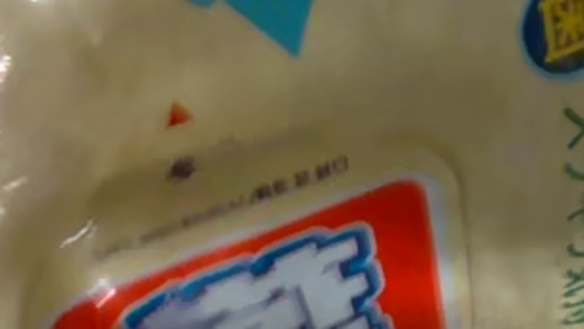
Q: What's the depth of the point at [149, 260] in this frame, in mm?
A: 77 millimeters, roughly.
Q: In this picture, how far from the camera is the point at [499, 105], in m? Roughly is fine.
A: Estimated at 0.08 meters.
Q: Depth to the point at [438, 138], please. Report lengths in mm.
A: Estimated at 84 millimeters.
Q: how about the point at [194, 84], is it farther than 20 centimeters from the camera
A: nope
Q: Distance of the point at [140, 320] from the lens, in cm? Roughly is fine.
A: It's about 8 centimeters away.
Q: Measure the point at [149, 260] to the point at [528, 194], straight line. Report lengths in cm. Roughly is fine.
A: Approximately 5 centimeters.
